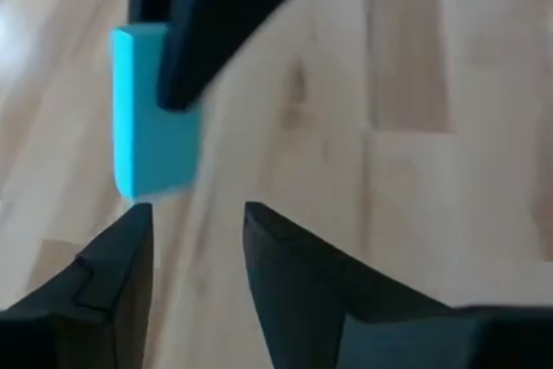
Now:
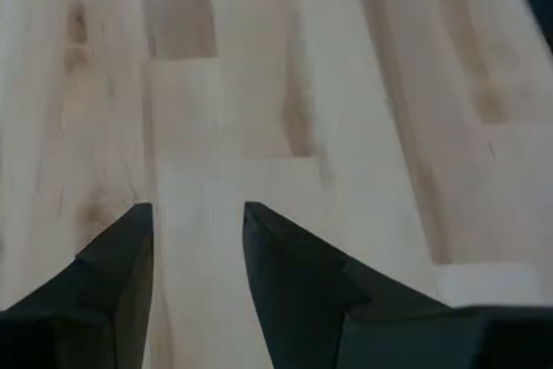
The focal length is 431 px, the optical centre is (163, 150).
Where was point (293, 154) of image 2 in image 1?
[546, 258]
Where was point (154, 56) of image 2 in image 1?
[376, 127]
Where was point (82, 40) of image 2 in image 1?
[301, 100]
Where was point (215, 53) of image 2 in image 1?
[450, 129]
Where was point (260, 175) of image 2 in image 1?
[499, 275]
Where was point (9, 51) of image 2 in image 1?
[230, 104]
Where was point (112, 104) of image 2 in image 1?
[327, 168]
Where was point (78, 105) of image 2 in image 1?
[293, 164]
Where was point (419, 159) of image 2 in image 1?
out of view
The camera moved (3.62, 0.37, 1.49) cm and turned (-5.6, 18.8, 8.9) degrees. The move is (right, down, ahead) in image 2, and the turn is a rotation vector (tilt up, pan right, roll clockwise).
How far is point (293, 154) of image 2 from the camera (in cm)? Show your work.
Same point in image 1: (546, 258)
Lens distortion: too large to triangulate
Estimated depth ≈ 21.8 cm
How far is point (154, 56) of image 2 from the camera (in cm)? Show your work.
Same point in image 1: (376, 127)
Lens distortion: small
Without the rotation = (376, 127) rotated by (5.6, -18.8, -8.9) degrees = (213, 69)
Disparity in x = 213 - 154 = 59 px
Pixels from centre = 213 - 163 = 50 px
Depth = (focal length * move right - pixels from centre * move ahead) / disparity = (431 * 3.62 - 50 * 1.49) / 59 = (1560.22 - 74.5) / 59 = 1485.72 / 59 = 25.2 cm
